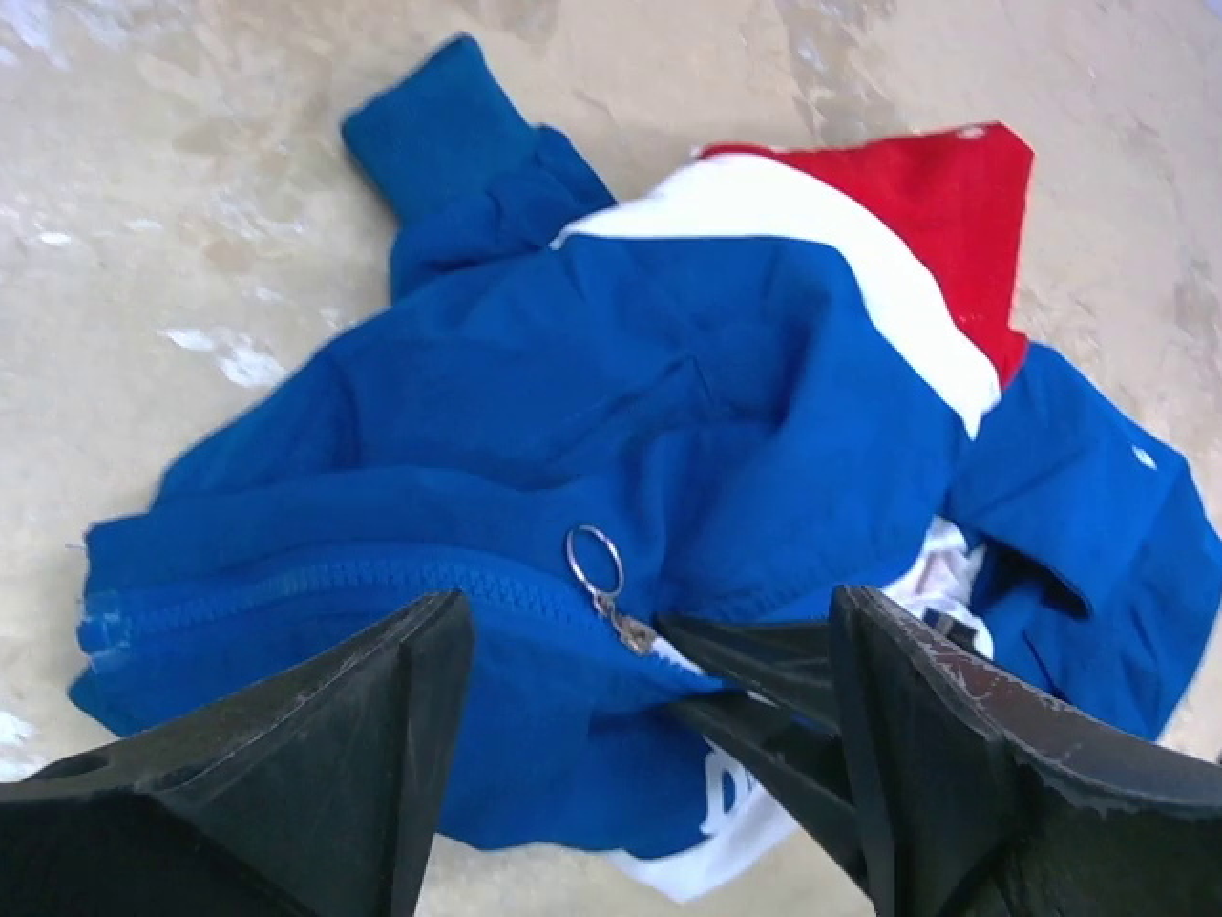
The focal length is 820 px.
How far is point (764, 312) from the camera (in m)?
0.263
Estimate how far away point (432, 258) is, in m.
0.267
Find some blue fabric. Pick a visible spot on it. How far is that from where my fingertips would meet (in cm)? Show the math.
Where the fingertips would meet: pixel (652, 605), depth ≈ 14.8 cm
Blue fabric: pixel (657, 390), depth ≈ 25.1 cm
Forward = object depth - fingertip depth = 25.1 - 14.8 = 10.3 cm
Right of the fingertips ≈ -0.4 cm
Down from the fingertips ≈ -4.8 cm
Distance = √(forward² + right² + down²) = √(10.3² + (-0.4)² + (-4.8)²) = 11.4 cm
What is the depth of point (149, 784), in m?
0.063
